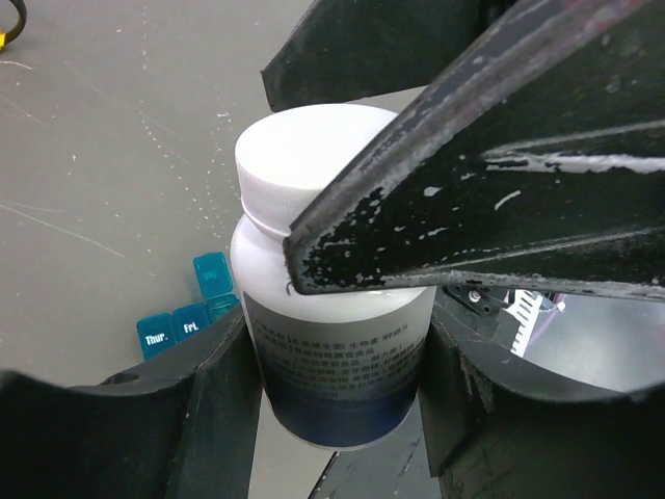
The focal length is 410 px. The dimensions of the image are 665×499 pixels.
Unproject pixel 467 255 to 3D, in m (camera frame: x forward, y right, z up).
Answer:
(0.064, 0.020, -0.001)

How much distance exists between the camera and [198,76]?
0.491m

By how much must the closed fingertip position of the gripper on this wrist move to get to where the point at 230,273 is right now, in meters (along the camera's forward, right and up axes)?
(0.230, -0.101, -0.003)

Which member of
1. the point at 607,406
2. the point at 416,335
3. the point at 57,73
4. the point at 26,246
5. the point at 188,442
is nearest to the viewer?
the point at 607,406

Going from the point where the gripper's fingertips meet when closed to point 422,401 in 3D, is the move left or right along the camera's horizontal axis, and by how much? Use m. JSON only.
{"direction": "right", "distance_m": 0.025}

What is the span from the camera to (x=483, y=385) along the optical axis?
0.244 ft

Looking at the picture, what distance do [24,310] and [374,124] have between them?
1.245ft

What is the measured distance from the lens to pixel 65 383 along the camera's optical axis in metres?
0.326

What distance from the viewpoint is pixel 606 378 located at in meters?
0.474

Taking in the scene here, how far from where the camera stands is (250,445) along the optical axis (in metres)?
0.117

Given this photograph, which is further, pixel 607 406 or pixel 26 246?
pixel 26 246

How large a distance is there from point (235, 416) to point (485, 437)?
5.8 cm

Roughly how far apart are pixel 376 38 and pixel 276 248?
7.2 cm

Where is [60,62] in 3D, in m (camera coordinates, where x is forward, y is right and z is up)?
(0.444, -0.307, 0.207)

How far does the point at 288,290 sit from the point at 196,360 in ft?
0.083

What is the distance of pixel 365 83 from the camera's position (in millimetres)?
122

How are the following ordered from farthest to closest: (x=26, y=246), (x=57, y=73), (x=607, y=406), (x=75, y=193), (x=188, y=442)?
(x=57, y=73) > (x=75, y=193) > (x=26, y=246) > (x=188, y=442) > (x=607, y=406)

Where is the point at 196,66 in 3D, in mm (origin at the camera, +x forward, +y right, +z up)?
(497, -174, 227)

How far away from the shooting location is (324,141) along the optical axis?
8.0 centimetres

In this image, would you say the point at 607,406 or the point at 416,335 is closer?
the point at 607,406

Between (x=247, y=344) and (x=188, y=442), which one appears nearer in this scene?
(x=188, y=442)

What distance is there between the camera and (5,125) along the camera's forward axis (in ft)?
1.306

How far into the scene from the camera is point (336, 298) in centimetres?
8.0

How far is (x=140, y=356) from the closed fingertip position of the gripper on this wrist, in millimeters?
274

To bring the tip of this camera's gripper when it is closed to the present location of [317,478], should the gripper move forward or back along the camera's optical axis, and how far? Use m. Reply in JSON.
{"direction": "forward", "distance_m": 0.202}

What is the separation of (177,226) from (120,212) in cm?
5.5

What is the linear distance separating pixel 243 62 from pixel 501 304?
0.438m
